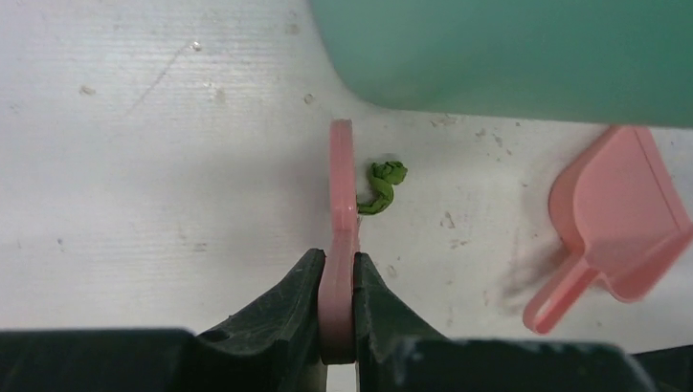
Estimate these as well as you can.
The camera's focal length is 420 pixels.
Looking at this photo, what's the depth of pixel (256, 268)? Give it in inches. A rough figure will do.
Depth: 12 in.
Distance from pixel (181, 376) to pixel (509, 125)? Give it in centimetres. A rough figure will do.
Approximately 33 cm.
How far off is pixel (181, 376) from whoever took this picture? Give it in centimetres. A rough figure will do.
Roughly 3 cm.
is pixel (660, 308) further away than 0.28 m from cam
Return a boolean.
true
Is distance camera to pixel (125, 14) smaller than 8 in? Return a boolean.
false
